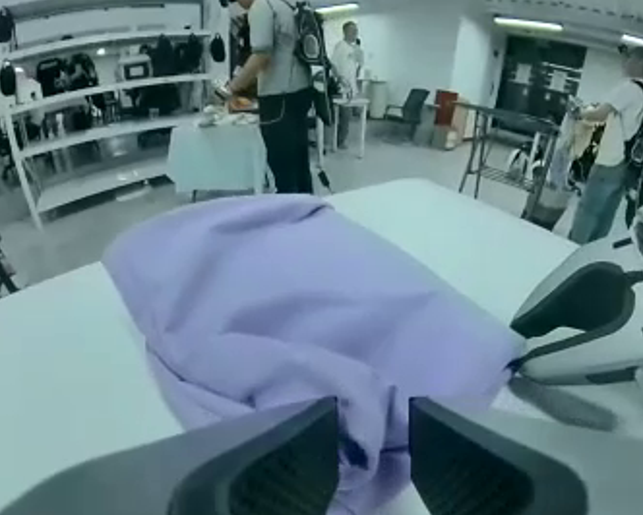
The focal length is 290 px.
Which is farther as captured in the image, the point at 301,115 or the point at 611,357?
the point at 301,115

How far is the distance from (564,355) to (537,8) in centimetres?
646.2

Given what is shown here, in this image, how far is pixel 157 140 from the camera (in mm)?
3374

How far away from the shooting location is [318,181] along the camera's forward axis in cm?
287.2

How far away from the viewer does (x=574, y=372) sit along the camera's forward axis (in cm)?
13.0

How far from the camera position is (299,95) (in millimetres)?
1891

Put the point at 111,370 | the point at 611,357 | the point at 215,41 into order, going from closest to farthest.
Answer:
1. the point at 611,357
2. the point at 111,370
3. the point at 215,41

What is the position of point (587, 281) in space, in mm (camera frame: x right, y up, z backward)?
(183, -17, -152)

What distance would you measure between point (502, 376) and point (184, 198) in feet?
9.050

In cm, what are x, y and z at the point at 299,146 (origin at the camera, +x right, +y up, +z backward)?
(-17.9, 82.9, -212.3)

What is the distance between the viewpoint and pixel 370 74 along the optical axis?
17.236 ft

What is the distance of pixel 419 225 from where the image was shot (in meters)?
0.390

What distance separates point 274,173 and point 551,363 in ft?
7.343

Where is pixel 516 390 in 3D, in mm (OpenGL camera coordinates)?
(133, -95, -165)

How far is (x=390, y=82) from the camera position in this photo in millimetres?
5101

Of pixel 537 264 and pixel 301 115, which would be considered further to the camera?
pixel 301 115

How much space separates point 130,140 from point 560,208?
4.841 m

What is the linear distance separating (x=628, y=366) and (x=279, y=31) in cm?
211.5

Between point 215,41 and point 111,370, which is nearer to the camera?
point 111,370

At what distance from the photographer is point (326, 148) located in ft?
13.189

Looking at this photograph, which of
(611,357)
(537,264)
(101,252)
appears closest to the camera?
(611,357)

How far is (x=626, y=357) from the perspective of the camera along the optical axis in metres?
0.102

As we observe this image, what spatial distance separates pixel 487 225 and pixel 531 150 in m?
3.958
